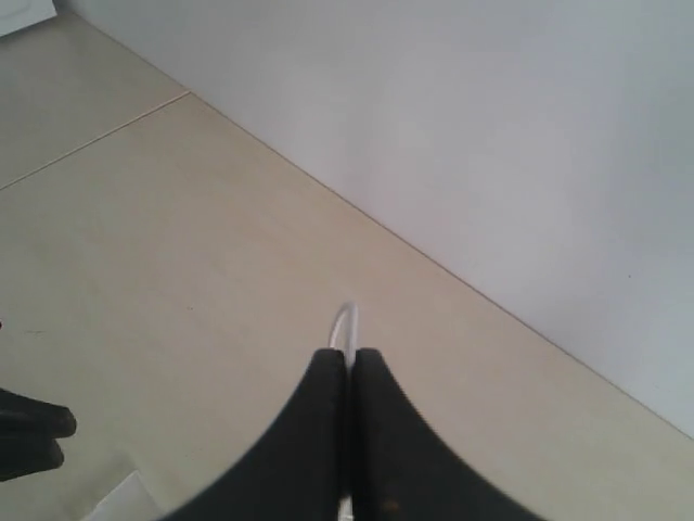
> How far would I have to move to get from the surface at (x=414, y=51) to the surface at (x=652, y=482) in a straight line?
51.6cm.
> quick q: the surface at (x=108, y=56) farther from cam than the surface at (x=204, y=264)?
Yep.
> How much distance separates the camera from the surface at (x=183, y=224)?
77.2cm.
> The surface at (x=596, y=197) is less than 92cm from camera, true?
Yep.
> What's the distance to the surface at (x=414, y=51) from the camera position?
54.9cm.
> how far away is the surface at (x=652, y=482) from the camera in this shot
57.0cm.
